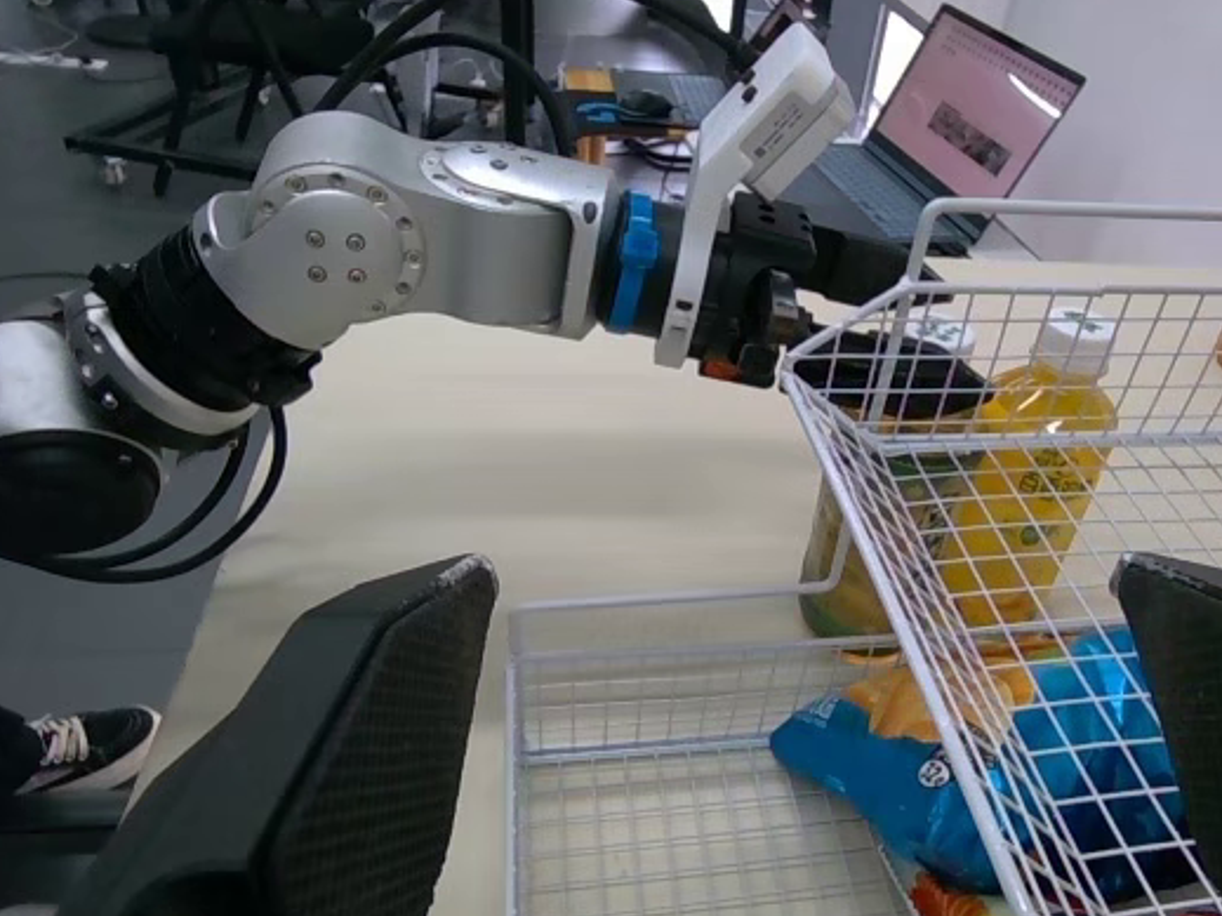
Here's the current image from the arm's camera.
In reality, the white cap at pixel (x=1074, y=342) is 2.6cm wide.
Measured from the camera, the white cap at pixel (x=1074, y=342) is 34.3cm away.
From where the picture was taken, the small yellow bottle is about 36.0cm away.
